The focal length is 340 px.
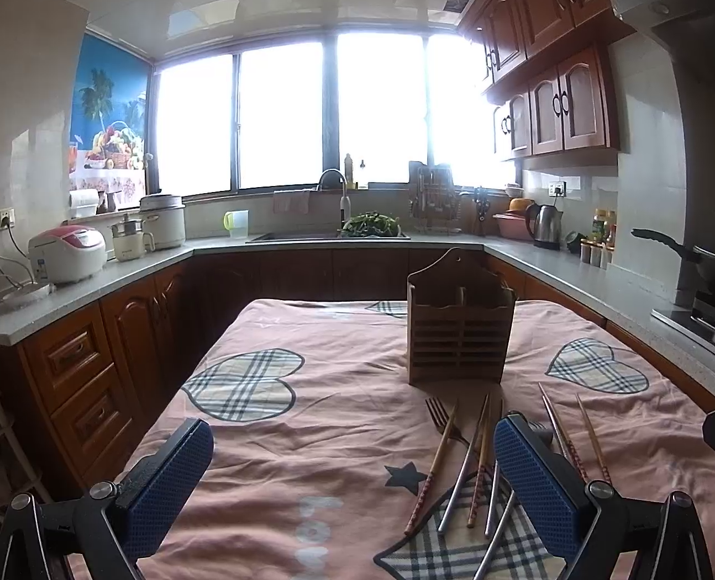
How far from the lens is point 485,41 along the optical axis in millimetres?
1506

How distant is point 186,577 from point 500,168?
252.3cm

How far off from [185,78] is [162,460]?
9.289 ft

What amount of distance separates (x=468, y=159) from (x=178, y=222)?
188.0 centimetres

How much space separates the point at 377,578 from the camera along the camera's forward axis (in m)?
0.183

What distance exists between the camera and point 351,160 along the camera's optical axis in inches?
79.21

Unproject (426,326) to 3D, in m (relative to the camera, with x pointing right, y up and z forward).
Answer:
(0.092, -0.048, 0.447)

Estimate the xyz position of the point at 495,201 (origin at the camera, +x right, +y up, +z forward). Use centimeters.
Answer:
(86.3, 57.0, 197.1)

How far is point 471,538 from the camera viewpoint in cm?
21.5

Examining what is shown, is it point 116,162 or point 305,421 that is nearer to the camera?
point 305,421

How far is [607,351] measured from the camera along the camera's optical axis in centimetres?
51.0

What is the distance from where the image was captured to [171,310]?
1372 mm

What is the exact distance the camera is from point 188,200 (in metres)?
2.132

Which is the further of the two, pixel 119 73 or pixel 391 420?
pixel 119 73

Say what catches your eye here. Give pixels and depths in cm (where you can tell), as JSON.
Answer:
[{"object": "slatted wooden utensil holder", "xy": [459, 325], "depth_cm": 44.4}, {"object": "rice cooker", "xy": [68, 253], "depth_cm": 89.1}, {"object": "kettle", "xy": [543, 225], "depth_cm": 153.3}, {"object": "pink tablecloth", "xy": [313, 416], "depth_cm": 38.5}, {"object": "sink", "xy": [329, 235]}]

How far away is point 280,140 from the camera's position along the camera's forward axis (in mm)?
2156

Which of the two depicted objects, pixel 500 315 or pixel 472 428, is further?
pixel 500 315

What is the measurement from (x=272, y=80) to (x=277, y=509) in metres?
2.515
